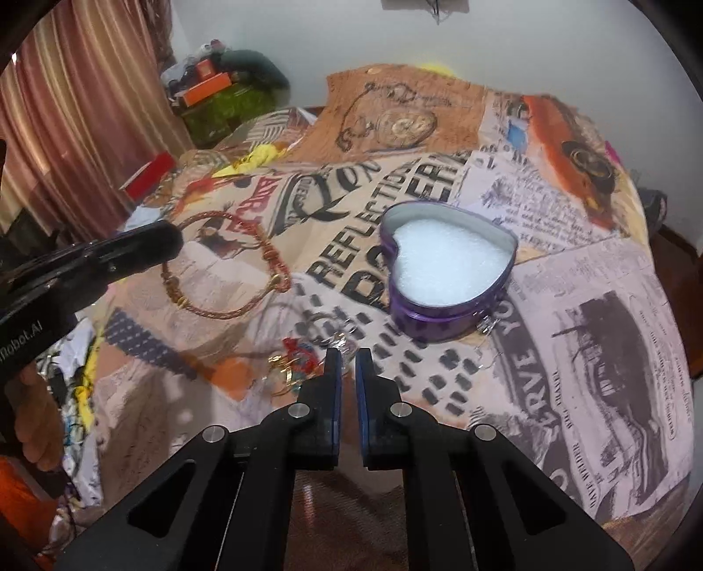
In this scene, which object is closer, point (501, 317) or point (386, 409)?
point (386, 409)

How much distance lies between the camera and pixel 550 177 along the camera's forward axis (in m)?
0.357

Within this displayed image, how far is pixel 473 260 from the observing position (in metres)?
0.164

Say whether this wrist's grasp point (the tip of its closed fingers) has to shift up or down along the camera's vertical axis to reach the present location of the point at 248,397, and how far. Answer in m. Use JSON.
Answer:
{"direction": "down", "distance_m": 0.025}

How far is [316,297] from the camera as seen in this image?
0.608ft

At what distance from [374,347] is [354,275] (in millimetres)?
60

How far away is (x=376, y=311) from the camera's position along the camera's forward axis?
0.582ft

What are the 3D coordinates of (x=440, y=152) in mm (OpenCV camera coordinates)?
(167, -237, 402)

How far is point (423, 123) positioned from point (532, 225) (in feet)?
1.228

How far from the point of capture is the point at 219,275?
22.8cm

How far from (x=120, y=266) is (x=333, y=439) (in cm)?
10.9

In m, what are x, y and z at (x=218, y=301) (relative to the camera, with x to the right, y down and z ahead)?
(-0.102, 0.009, 0.209)

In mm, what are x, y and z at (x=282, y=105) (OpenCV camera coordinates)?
(-400, -1241, 1481)

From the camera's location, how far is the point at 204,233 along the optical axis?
269mm

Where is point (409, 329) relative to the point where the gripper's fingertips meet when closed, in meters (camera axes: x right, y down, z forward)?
(0.040, -0.013, 0.031)

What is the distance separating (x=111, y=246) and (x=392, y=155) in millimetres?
472

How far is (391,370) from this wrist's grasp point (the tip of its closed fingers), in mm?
31

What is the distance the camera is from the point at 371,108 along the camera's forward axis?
0.491m

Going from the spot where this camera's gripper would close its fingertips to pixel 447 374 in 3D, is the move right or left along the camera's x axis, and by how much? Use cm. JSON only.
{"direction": "right", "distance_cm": 5.9}

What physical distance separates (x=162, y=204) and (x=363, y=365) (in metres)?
0.908

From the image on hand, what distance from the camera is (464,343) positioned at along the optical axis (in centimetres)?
15.3

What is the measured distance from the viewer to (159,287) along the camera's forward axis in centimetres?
23.2

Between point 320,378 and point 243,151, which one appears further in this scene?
point 243,151

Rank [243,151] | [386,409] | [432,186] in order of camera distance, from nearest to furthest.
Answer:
[386,409]
[432,186]
[243,151]

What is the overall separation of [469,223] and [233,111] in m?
1.587

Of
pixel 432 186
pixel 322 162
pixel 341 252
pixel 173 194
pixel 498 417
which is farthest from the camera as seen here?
pixel 173 194

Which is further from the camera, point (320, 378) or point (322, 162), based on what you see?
point (322, 162)
